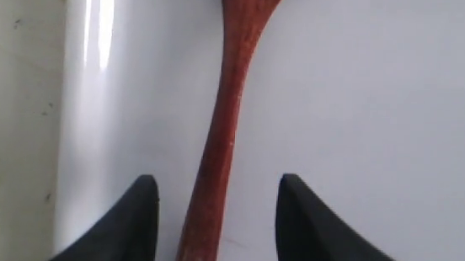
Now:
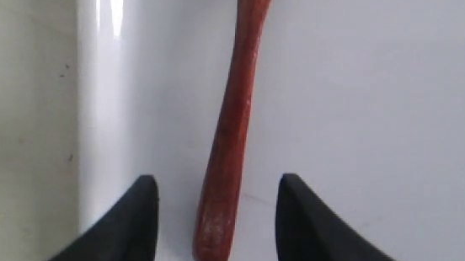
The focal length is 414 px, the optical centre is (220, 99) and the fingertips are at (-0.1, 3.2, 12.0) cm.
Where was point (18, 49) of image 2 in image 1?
[2, 85]
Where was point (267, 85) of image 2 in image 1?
[250, 128]
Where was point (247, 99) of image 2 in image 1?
[230, 141]
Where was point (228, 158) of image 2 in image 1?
[209, 201]
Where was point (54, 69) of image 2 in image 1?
[37, 104]
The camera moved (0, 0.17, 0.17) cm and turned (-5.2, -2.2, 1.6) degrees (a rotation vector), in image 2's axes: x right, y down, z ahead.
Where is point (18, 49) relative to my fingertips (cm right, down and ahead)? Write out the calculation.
In image 1: (2, 85)
Lens distortion: small
Without the rotation = (2, 85) rotated by (5.2, 2.2, -1.6) degrees = (20, 54)
Disparity in y = 54 - 49 = 5 px, too small to triangulate
Depth ≈ 15.9 cm
Right of the camera = (x - centre x) · depth / focal length = (18 - 220) · 15.9 / 414 = -7.8 cm
Down from the camera = (y - centre y) · depth / focal length = (49 - 99) · 15.9 / 414 = -1.9 cm
From the fingertips = (right, down, depth) - fingertips = (-7.8, -1.9, 15.9) - (-0.1, 3.2, 12.0) = (-7.7, -5.1, 3.9) cm
Between the fingers? no
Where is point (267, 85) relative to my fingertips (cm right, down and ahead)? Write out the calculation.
In image 1: (250, 128)
Lens distortion: small
Without the rotation = (250, 128) rotated by (5.2, 2.2, -1.6) degrees = (266, 89)
Disparity in y = 89 - 85 = 4 px, too small to triangulate
Depth ≈ 15.4 cm
Right of the camera = (x - centre x) · depth / focal length = (267 - 220) · 15.4 / 414 = 1.7 cm
Down from the camera = (y - centre y) · depth / focal length = (85 - 99) · 15.4 / 414 = -0.5 cm
From the fingertips = (right, down, depth) - fingertips = (1.7, -0.5, 15.4) - (-0.1, 3.2, 12.0) = (1.8, -3.7, 3.4) cm
Between the fingers? no
